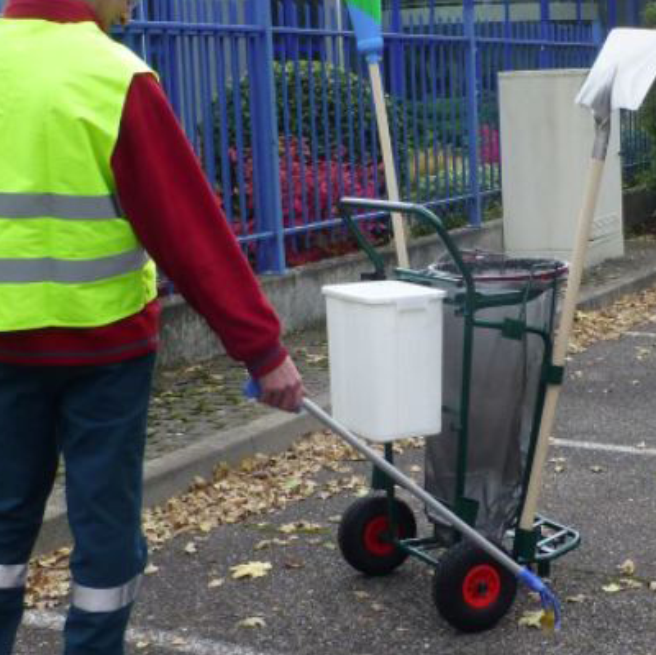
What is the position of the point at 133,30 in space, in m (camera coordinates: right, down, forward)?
(-1.07, -1.64, 7.33)

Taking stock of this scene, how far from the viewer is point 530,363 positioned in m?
4.21

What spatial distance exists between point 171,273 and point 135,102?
406 millimetres

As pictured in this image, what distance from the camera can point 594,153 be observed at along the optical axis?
12.7 ft

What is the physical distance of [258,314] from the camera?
3.15 metres

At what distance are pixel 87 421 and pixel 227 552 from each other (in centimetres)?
178

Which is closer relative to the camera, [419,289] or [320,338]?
[419,289]

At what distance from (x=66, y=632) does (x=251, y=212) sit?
5.54 metres

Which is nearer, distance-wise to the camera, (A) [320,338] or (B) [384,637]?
(B) [384,637]

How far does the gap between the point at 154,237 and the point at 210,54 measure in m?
5.20

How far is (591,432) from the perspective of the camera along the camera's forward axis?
6.45m

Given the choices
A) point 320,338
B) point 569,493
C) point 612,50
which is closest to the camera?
point 612,50

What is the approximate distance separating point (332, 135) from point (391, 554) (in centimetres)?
539

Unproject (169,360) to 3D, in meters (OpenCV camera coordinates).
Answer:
(-0.89, 0.18, 7.57)

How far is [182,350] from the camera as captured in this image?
25.1 ft

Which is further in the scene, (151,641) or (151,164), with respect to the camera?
(151,641)

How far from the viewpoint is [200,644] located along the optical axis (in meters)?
4.05

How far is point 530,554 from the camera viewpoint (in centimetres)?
421

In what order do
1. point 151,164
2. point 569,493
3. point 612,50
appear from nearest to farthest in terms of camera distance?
point 151,164 < point 612,50 < point 569,493

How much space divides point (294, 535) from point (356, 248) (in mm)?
4629

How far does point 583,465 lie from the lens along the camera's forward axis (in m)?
5.89

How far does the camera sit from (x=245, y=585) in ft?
14.8

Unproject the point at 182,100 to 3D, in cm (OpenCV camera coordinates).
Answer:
(-85, -132, 775)
